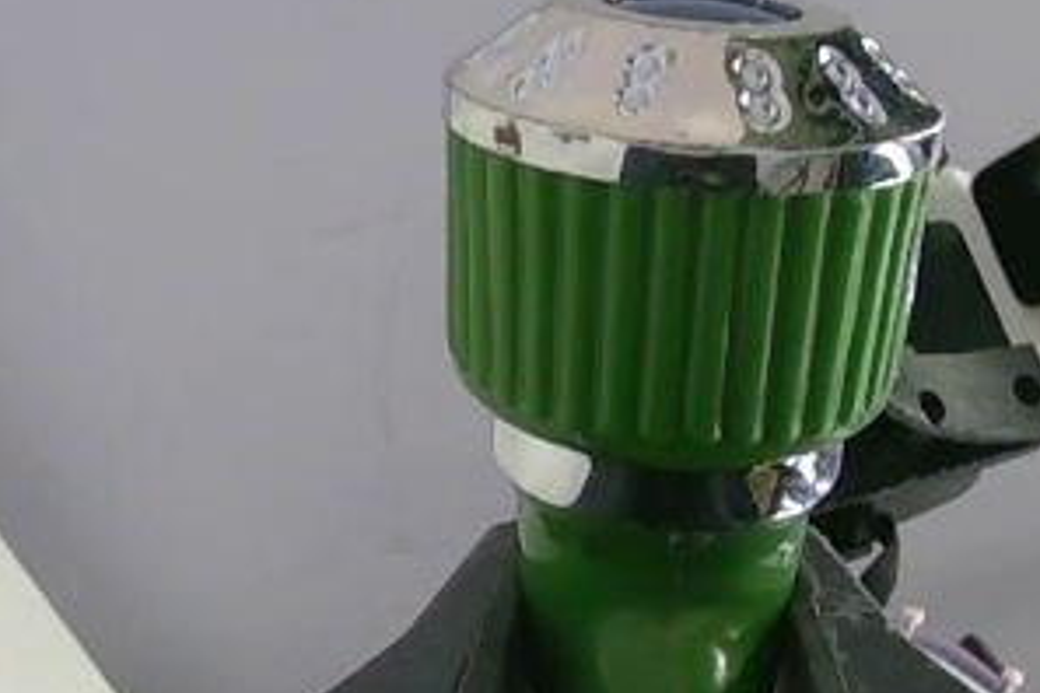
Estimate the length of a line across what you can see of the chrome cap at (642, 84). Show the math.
True size ≈ 3.7 cm
Edges: (450, 73), (928, 101)
Apparent size = sqrt((928 - 450)^2 + (101 - 73)^2) = 479 px
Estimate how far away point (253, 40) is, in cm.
78.5
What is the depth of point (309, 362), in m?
0.813
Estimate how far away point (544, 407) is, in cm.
10.4
